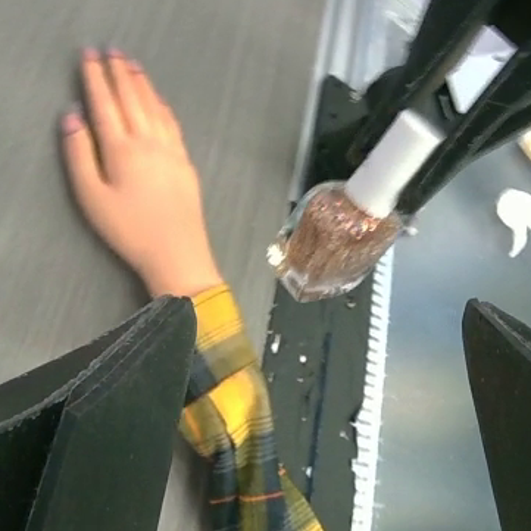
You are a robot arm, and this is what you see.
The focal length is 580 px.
Along the horizontal axis, is the end effector left of the white cap at (375, 186)? (yes/no)

Yes

Is 0.67 inches of forward travel too little to carry the fingertips to the point where they line up with the white cap at (375, 186)? (yes/no)

Yes

